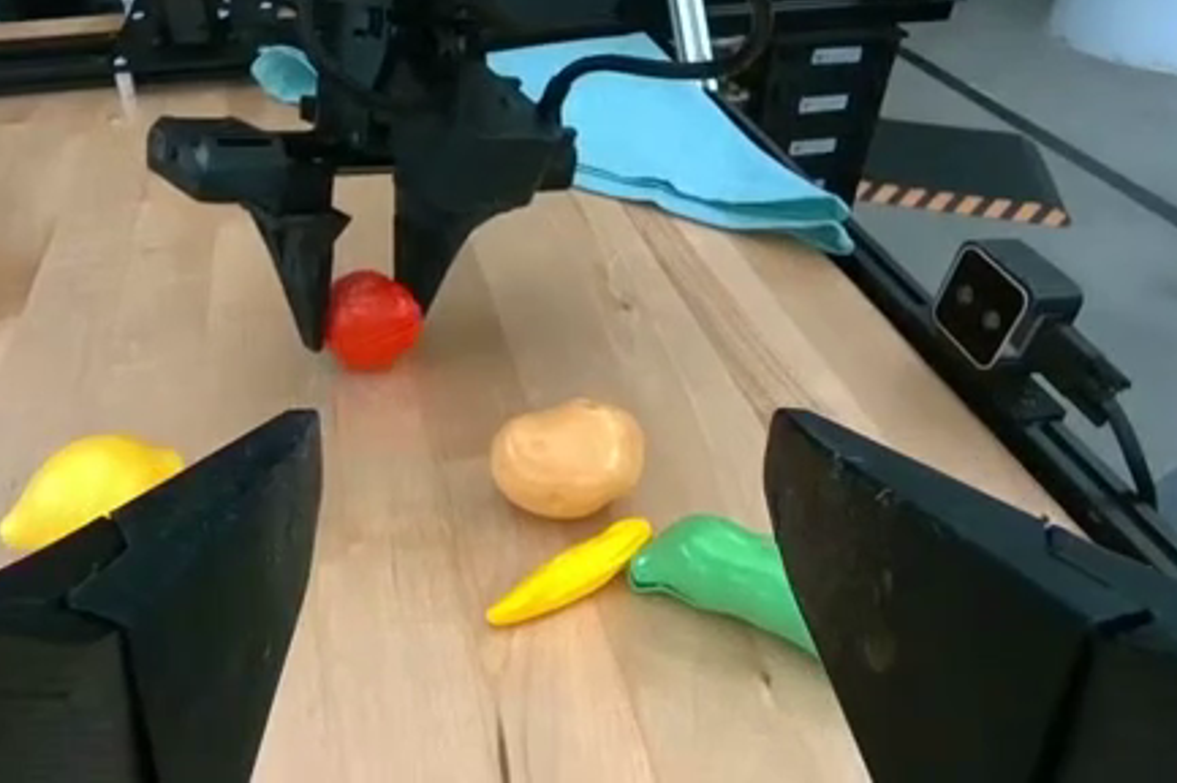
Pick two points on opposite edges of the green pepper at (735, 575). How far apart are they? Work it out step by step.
Actual size ≈ 2.8 cm
Opposite edges: (722, 613), (752, 531)
Size in pixels = √((752 − 722)² + (613 − 531)²) = 87 px
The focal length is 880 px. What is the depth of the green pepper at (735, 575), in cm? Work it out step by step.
Distance = focal length × actual size ÷ size in pixels = 880 × 2.8 ÷ 87 = 28.3 cm
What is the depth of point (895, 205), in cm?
222.9
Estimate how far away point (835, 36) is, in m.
0.752
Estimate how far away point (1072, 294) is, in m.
0.351
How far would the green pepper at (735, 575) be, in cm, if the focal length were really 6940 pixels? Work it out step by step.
Distance = focal length × actual size ÷ size in pixels = 6940 × 2.8 ÷ 87 = 223.4 cm
